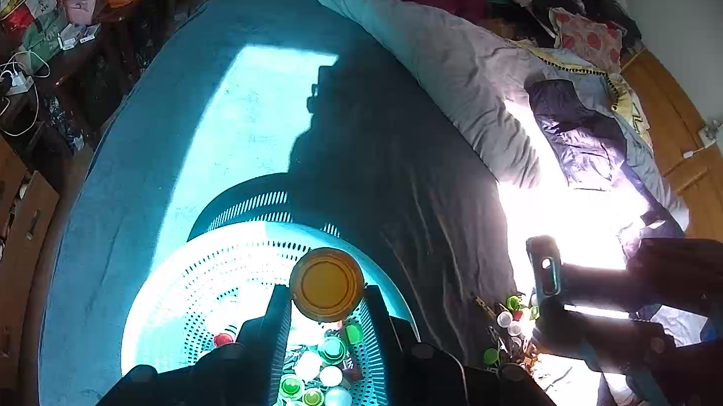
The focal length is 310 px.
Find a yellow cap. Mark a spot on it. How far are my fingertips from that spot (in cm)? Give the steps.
Where the fingertips would meet: at (324, 293), depth ≈ 13.1 cm
Yellow cap: at (325, 280), depth ≈ 11.5 cm
Forward = object depth - fingertip depth = 11.5 - 13.1 = -1.6 cm
Right of the fingertips ≈ 0.0 cm
Down from the fingertips ≈ -0.9 cm
Distance = √(forward² + right² + down²) = √((-1.6)² + 0.0² + (-0.9)²) = 1.8 cm
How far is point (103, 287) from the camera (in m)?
0.38
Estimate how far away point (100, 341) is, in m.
0.34
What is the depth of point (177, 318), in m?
0.35
